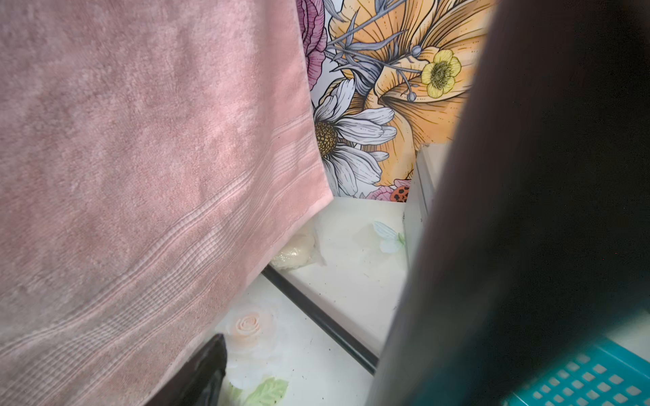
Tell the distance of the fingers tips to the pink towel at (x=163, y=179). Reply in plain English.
Straight-line range from the fingertips to the pink towel at (x=163, y=179): 156 millimetres.
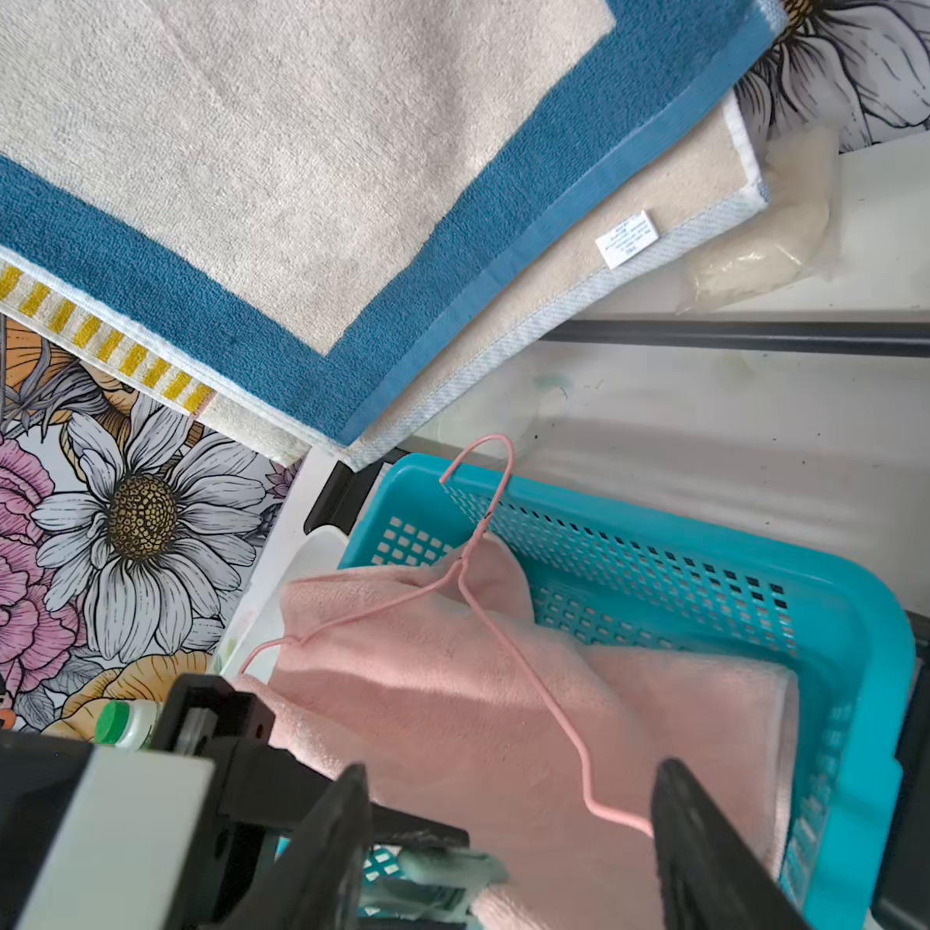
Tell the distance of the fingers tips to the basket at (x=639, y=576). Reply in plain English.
Straight-line range from the fingertips to the basket at (x=639, y=576): 240 millimetres.
